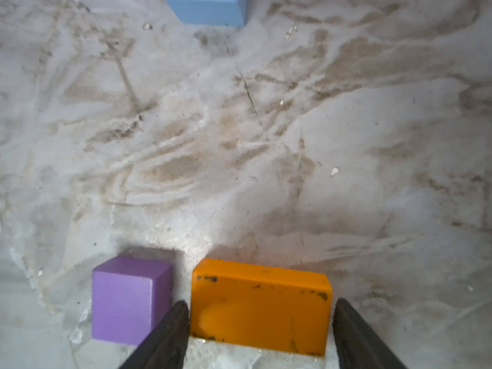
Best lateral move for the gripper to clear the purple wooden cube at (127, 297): right.
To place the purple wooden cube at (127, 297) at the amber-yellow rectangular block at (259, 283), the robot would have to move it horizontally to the right in the image.
